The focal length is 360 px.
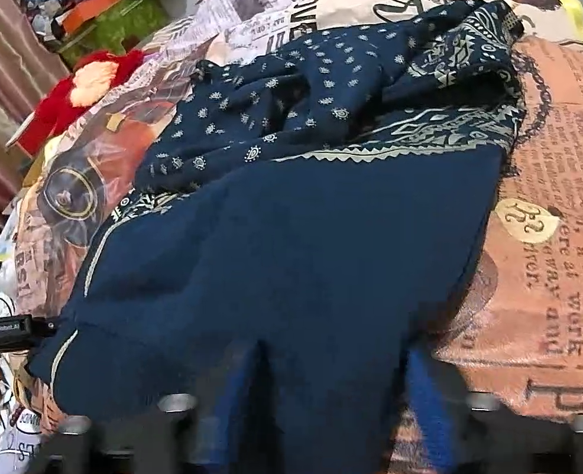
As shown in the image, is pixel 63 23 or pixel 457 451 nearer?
pixel 457 451

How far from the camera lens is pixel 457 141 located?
214 millimetres

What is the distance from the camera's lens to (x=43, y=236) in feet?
1.404

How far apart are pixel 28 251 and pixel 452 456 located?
55.2 centimetres

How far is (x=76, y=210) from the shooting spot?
17.64 inches

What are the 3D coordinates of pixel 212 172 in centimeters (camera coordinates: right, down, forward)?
(-6.0, -4.9, 26.8)

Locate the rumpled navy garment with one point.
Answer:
(300, 216)

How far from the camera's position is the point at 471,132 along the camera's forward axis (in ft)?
0.729

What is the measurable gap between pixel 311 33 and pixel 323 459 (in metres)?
0.430

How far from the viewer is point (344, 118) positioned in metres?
0.251

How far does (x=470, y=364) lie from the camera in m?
0.105

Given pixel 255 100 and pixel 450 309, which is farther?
pixel 255 100

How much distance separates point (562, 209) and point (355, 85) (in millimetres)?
185

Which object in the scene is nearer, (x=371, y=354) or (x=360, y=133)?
(x=371, y=354)

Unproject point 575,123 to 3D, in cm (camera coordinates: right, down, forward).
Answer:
(21.2, -8.8, 20.3)

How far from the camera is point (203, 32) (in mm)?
666

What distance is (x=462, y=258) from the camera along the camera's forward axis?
0.125 m

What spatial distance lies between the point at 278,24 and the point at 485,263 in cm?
49.3
